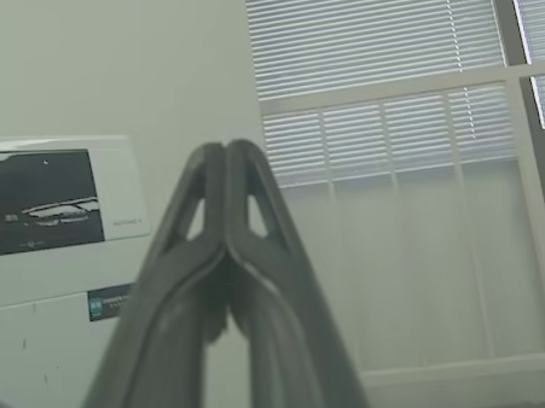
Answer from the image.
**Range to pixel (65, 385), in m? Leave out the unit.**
0.481

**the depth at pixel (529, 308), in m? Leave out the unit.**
1.591

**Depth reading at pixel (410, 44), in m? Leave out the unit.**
1.536

